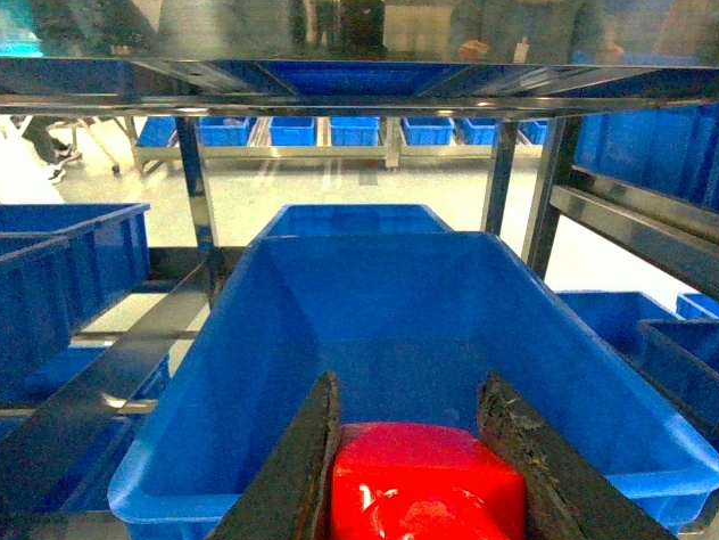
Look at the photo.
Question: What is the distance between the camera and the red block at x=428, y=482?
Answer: The camera is 69 mm from the red block at x=428, y=482.

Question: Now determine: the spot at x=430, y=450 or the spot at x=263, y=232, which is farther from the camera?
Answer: The farther one is the spot at x=263, y=232.

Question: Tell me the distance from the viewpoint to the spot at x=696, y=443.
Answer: Depth: 256 mm.

